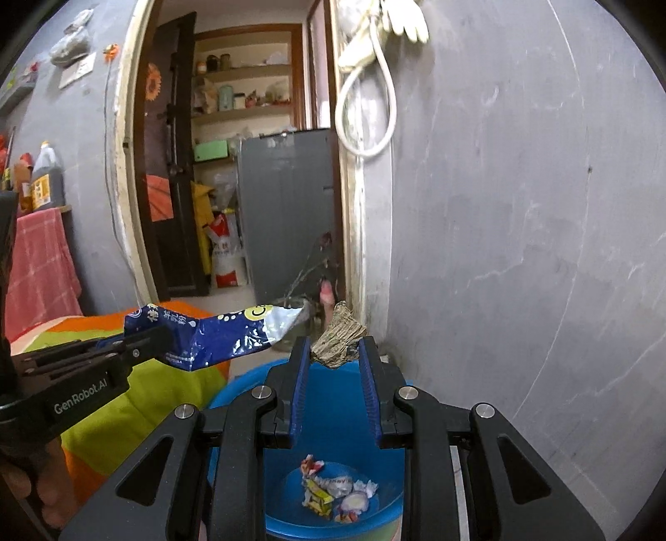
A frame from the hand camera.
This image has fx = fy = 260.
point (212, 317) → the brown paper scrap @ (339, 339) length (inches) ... 4.5
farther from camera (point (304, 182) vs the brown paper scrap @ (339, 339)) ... point (304, 182)
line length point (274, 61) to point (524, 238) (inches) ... 83.4
